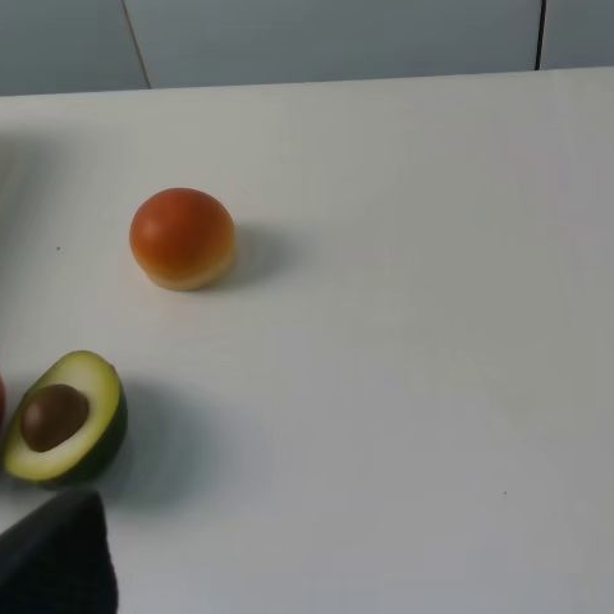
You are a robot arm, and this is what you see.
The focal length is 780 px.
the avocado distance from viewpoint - 15.2 in
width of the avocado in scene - 2.2 in
